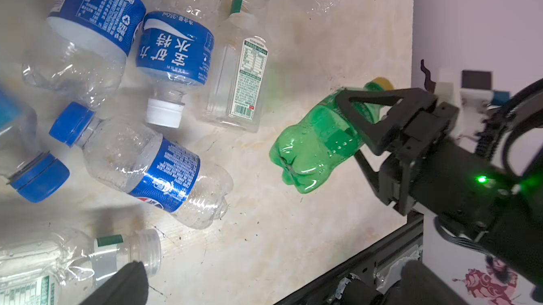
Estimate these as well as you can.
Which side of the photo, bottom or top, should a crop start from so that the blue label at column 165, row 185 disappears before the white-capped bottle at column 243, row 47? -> Bottom.
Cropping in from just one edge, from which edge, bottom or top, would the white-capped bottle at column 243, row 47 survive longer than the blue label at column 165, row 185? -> Bottom.
